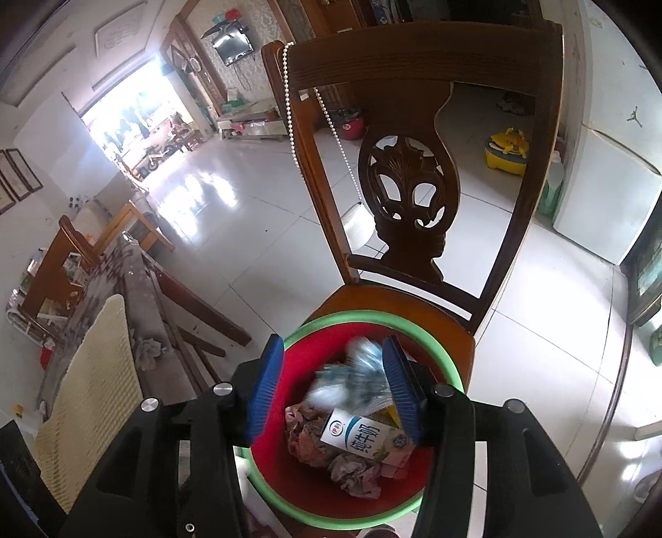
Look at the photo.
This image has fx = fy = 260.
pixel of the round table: Round table not visible.
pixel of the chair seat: (451, 323)
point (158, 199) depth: 2924 mm.
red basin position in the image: (290, 364)
